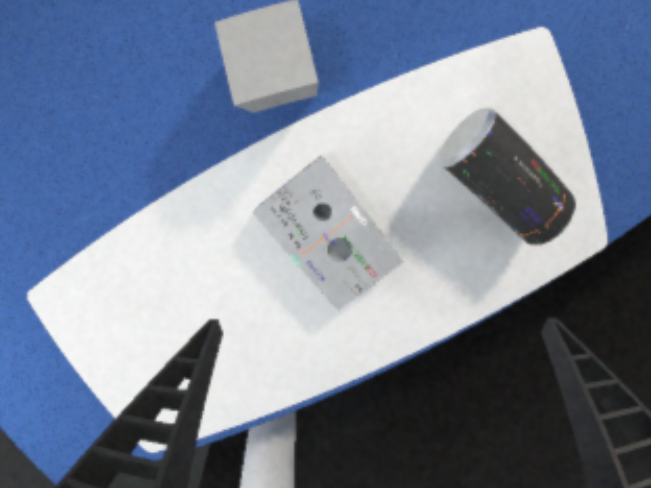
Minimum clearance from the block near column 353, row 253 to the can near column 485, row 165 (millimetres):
74
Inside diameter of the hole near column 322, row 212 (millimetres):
15
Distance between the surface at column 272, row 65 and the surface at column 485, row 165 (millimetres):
172
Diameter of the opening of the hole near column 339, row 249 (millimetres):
21
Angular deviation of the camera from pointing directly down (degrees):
17
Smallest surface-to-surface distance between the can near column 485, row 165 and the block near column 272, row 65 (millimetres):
115
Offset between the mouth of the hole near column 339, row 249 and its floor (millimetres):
11
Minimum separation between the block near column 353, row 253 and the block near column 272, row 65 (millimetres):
51
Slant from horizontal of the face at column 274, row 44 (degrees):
0
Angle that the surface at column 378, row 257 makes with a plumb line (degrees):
90
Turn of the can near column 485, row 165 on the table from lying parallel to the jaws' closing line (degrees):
37
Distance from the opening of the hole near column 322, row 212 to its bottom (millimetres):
20
